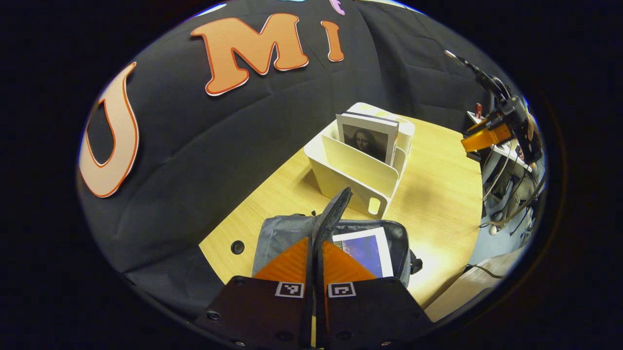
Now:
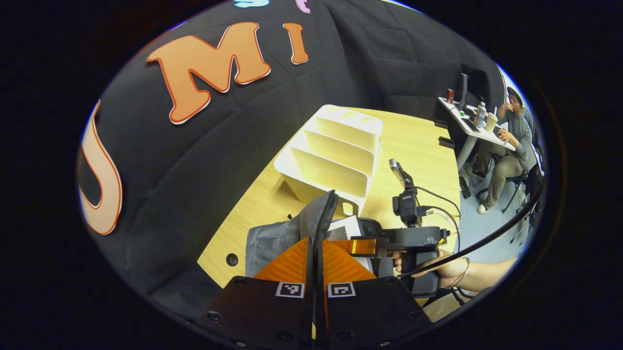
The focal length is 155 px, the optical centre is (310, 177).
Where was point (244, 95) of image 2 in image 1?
[281, 80]
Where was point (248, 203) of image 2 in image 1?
[268, 191]
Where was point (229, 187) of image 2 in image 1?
[251, 172]
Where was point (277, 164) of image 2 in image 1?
[307, 151]
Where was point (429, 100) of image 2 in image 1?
[458, 113]
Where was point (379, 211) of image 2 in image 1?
[404, 214]
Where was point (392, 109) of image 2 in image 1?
[422, 117]
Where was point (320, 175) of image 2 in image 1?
[348, 170]
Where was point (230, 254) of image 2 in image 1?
[237, 242]
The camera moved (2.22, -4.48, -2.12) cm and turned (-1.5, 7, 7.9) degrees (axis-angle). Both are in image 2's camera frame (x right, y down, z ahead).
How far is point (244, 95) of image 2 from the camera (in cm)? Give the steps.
Same point in image 1: (281, 80)
Lens distortion: too large to triangulate
Depth ~ 39.0 cm
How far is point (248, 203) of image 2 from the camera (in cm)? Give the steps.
Same point in image 1: (268, 191)
Lens distortion: small
Corrected for the turn = (268, 191) rotated by (1.5, -7, -7.9) degrees = (249, 195)
Disparity in y = 195 - 203 = -8 px, too small to triangulate
Depth ~ 56.6 cm
